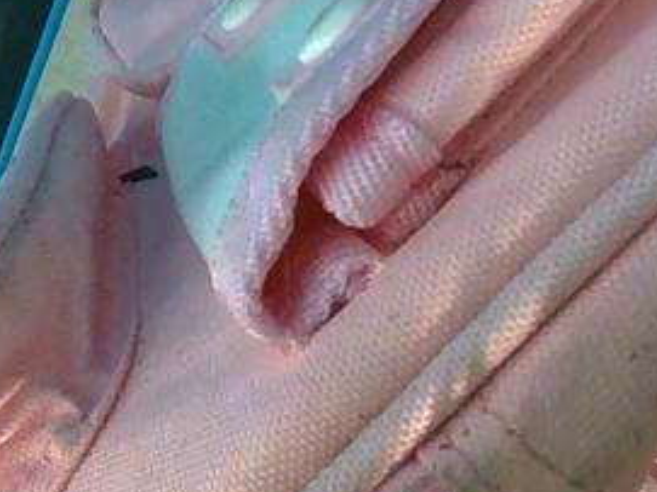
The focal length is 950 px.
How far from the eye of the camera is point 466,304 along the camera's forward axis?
0.088m

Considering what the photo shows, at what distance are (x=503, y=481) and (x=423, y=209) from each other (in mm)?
28

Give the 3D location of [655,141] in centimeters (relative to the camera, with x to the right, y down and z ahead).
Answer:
(3.0, -1.0, 8.7)

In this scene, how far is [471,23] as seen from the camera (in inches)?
3.83

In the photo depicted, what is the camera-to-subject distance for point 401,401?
0.088 metres

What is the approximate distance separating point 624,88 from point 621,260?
0.017 m

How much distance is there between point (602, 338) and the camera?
85mm

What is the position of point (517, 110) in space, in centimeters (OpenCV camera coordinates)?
(1.9, -1.4, 9.6)

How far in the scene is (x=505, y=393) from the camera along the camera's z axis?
8.4 cm

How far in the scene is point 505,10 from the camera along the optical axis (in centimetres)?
9.5

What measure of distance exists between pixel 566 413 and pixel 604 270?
0.013 m

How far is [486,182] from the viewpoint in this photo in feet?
0.302

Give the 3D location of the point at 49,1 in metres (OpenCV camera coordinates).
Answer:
(-0.196, -0.172, 0.684)

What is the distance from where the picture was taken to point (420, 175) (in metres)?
0.096

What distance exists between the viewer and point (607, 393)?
0.280 feet
